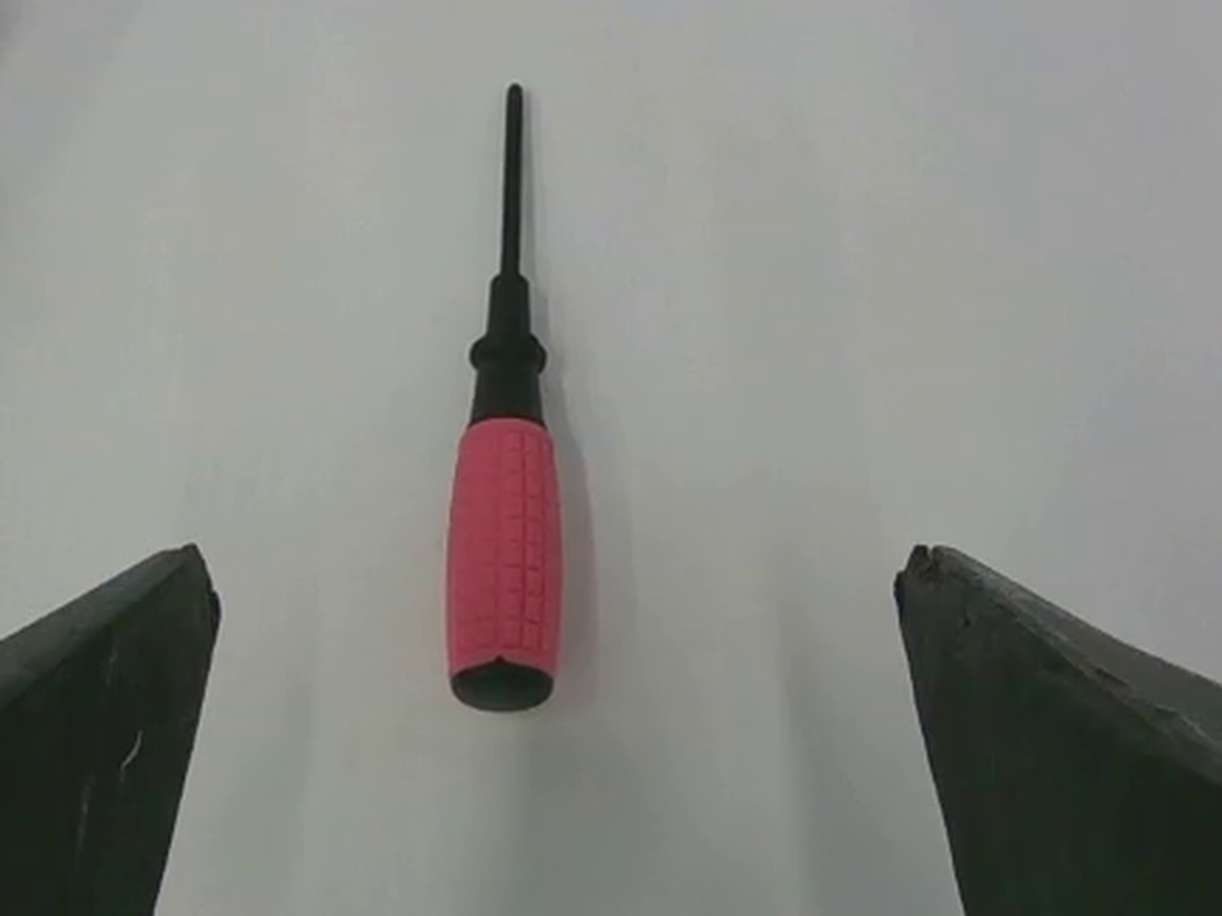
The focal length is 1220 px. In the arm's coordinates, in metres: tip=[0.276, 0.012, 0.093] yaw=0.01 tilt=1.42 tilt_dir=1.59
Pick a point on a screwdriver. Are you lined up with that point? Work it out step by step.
Screwdriver: at (501, 501)
Going straight down, the gripper lands at: (588, 765)
Error right in the picture ≈ -0.015 m
Error up in the picture ≈ 0.044 m
Picture right, in the arm's axes = (cos(yaw), sin(yaw)) = (cos(0.01), sin(0.01)) = (1.000, 0.010)
Picture up, in the arm's axes = (-sin(yaw), cos(yaw)) = (-0.010, 1.000)
Move = error right × picture right + error up × picture up = -0.015 × (1.000, 0.010) + 0.044 × (-0.010, 1.000) = (-0.015, 0.044) m
New position = tip + move = (0.276, 0.012) + (-0.015, 0.044) = (0.261, 0.056) m
Length of the move = √((-0.015)² + 0.044²) = 0.046 m
Lined up (within 0.02 m)? 0.046 ≥ 0.02, so no
